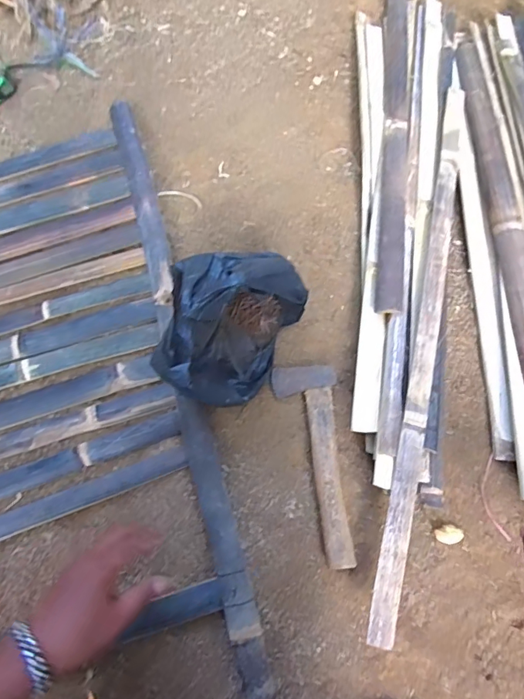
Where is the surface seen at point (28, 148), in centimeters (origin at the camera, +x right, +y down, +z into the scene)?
(-43.6, -37.5, 85.5)

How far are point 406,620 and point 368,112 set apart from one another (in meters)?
0.81

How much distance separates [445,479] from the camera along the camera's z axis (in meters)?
0.62

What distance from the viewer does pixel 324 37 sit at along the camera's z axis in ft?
3.00

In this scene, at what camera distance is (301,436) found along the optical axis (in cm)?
63.7

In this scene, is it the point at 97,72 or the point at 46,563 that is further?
the point at 97,72

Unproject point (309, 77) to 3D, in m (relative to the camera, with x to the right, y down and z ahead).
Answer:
(0.093, -0.525, 0.881)

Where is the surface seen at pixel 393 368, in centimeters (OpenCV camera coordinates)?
(18.5, 2.8, 62.8)

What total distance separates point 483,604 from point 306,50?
39.33 inches

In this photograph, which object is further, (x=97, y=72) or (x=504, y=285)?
(x=97, y=72)

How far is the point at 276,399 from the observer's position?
2.150 feet

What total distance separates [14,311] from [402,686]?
769 millimetres

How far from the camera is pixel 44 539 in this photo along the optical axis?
2.022 feet

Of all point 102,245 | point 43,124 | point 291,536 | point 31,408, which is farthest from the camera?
point 43,124

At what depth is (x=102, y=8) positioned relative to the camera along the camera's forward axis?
0.95 meters

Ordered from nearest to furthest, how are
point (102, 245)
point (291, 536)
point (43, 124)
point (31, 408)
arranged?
point (291, 536) → point (31, 408) → point (102, 245) → point (43, 124)

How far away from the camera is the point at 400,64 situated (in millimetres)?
848

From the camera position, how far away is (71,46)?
0.92 metres

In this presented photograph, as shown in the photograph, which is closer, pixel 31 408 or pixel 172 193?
pixel 31 408

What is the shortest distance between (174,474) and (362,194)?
541mm

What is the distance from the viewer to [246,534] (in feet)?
1.97

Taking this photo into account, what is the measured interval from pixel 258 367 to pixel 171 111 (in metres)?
0.56

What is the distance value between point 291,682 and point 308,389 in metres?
0.37
